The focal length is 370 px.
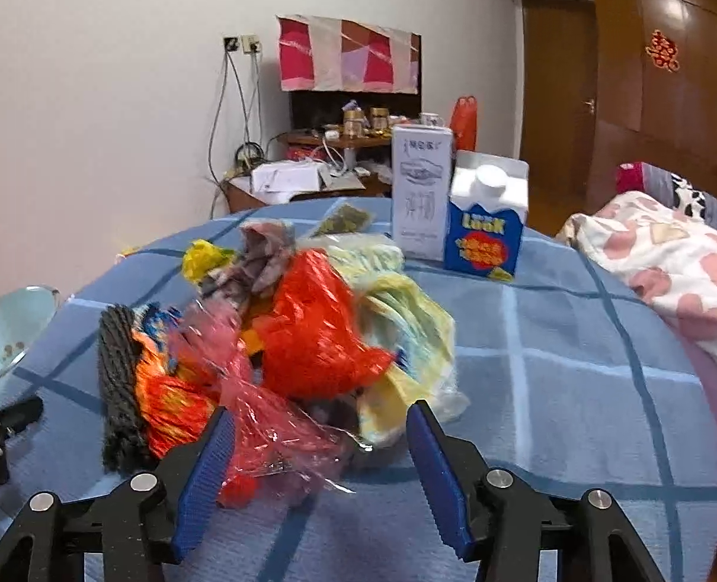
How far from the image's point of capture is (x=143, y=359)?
0.184 m

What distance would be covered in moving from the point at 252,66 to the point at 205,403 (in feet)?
5.572

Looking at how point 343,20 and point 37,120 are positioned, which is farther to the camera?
point 343,20

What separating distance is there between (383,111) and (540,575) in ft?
5.867

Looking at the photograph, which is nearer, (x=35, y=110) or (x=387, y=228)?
(x=387, y=228)

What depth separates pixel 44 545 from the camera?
37 millimetres

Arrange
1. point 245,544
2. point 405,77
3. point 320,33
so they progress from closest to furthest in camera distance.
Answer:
point 245,544
point 320,33
point 405,77

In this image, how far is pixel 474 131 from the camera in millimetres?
1945

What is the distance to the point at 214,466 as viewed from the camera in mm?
86

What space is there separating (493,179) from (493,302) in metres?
0.109

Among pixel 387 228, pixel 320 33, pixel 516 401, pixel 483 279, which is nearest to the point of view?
pixel 516 401

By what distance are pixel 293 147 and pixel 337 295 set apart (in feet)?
5.316

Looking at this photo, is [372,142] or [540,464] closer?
[540,464]

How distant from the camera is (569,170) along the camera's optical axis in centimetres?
321.9

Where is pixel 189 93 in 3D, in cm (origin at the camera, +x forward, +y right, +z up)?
(125.8, -67.6, 84.8)

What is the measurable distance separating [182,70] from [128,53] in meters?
0.254

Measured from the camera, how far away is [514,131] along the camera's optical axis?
11.608 ft

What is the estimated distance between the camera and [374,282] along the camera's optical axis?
18.7 cm

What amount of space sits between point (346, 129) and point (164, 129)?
76.2 cm

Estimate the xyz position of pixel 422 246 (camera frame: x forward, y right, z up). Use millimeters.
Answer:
(365, 64, 45)

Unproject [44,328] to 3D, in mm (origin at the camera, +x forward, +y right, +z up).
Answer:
(252, -296, -30)

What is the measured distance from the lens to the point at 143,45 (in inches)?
40.31

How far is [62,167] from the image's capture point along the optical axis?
0.989m
